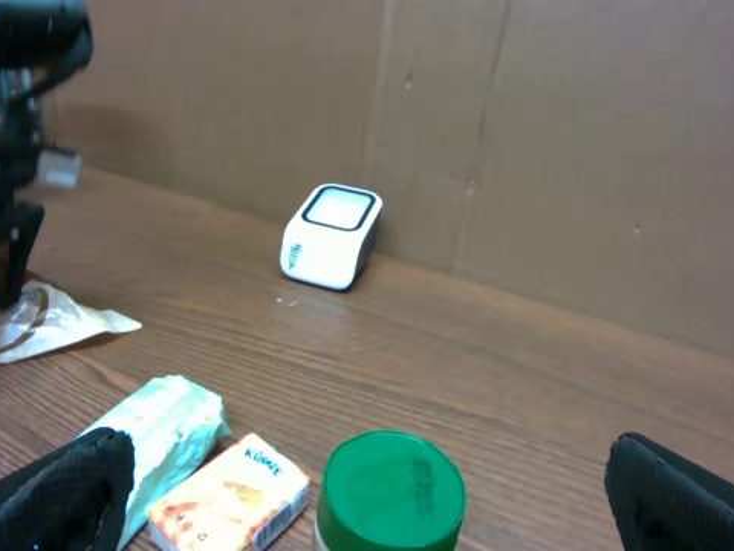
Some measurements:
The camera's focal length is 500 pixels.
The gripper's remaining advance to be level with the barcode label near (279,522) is 0.120 metres.
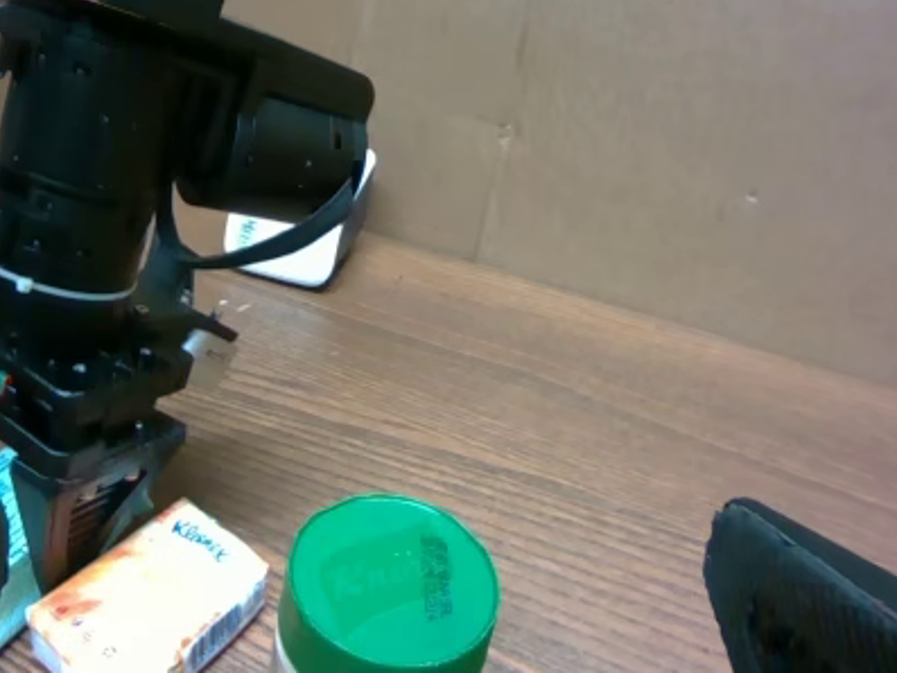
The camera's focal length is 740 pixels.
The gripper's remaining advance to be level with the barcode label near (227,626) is 0.123 metres.
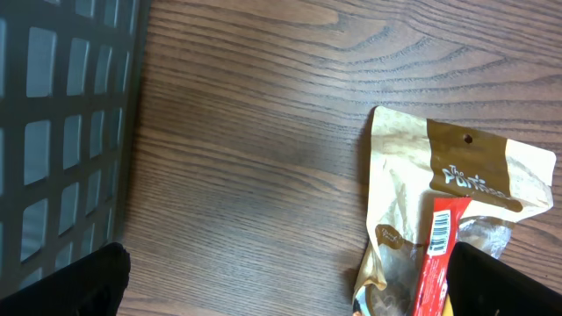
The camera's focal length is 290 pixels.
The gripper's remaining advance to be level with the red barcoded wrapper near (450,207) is 0.093 metres.
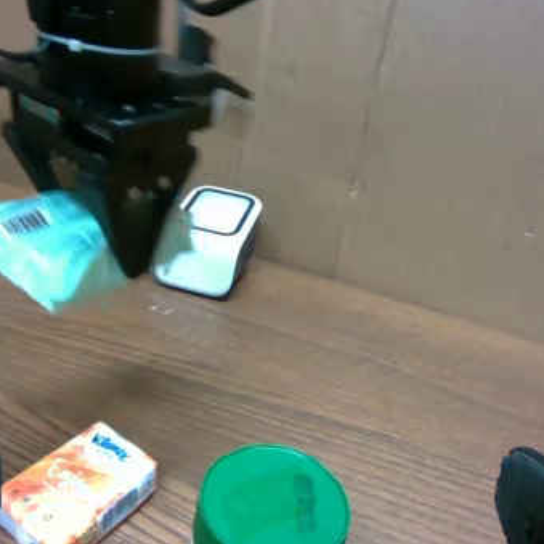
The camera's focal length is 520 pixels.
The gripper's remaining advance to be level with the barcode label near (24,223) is 0.153 metres.
